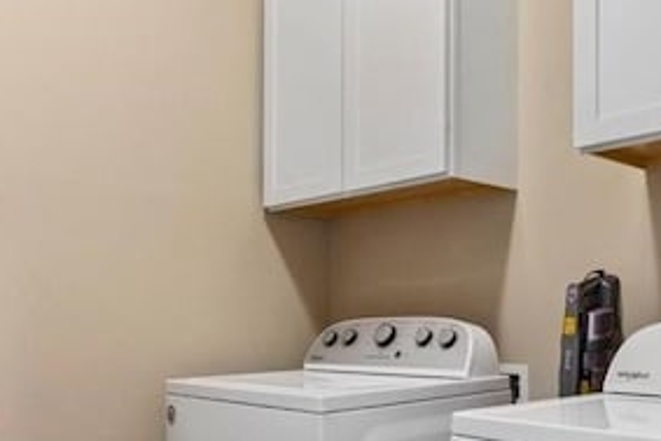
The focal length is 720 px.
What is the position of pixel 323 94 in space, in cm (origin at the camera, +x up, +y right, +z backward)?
(35, -3, -210)

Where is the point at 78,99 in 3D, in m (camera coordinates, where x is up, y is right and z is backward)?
(0.31, -0.66, -1.89)

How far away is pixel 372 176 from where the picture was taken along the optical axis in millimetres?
1933

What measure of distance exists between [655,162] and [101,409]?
1.47 metres

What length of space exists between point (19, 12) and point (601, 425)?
161 cm

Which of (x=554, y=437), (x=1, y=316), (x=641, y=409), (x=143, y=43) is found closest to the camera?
(x=554, y=437)

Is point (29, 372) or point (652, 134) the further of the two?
point (29, 372)

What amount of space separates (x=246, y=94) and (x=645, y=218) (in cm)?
120

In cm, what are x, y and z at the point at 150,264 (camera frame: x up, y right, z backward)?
(-13, -51, -197)

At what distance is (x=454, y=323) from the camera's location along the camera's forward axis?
6.10 feet

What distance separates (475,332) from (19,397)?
1.14 metres

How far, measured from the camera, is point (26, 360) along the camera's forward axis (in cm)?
170

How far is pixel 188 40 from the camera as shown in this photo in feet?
7.05

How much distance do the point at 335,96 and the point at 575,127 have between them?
29.5 inches

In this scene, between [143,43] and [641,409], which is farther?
[143,43]

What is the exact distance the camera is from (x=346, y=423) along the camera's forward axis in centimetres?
140

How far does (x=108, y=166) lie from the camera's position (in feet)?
6.32

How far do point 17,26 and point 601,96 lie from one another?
53.6 inches

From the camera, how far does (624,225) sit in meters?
1.73

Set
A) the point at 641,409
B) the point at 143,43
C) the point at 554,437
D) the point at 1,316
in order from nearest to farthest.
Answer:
1. the point at 554,437
2. the point at 641,409
3. the point at 1,316
4. the point at 143,43

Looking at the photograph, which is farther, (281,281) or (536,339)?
(281,281)

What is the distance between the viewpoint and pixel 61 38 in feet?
6.16

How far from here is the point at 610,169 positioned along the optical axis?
1.76 meters
